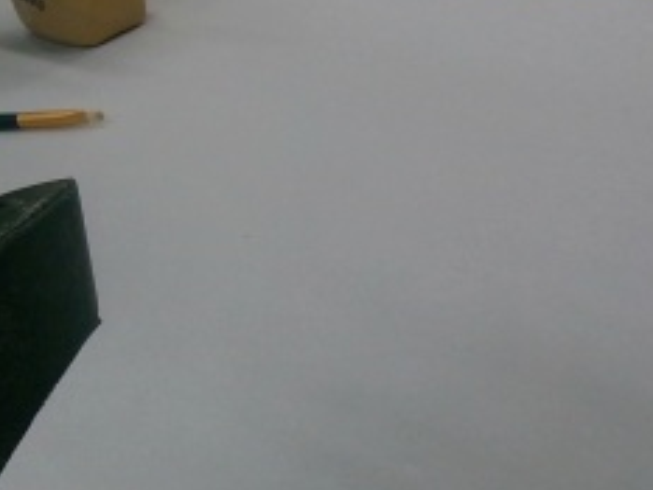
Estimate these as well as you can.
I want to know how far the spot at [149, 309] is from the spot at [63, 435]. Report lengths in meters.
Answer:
0.049 meters
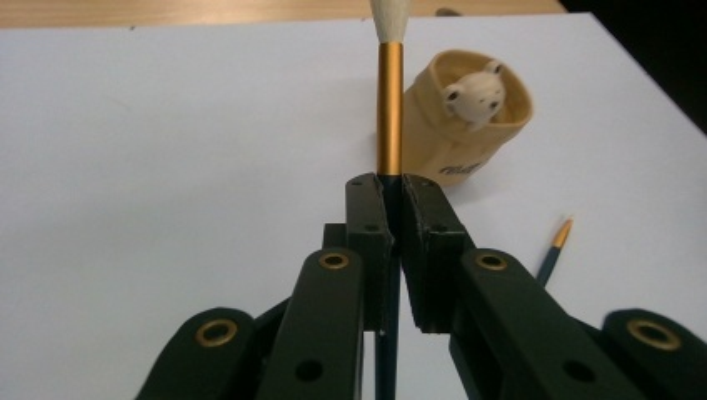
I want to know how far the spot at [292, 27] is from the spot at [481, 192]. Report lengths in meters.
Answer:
0.214 meters
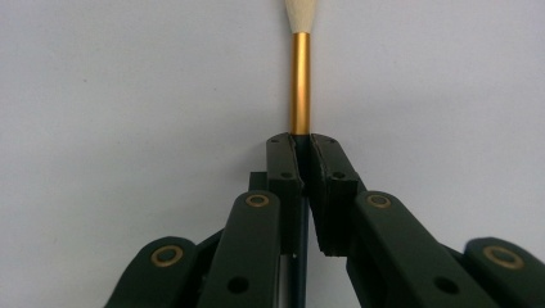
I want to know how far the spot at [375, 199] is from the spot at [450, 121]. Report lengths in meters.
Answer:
0.062 meters
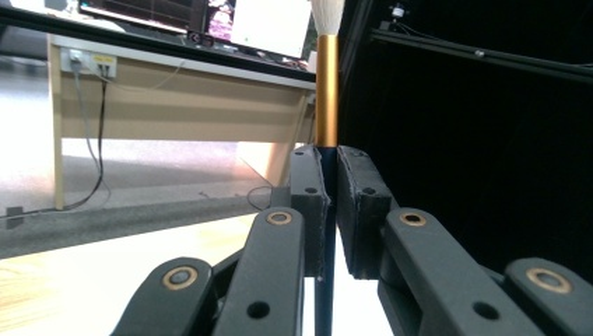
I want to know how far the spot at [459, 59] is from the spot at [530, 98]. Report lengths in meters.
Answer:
0.278 meters
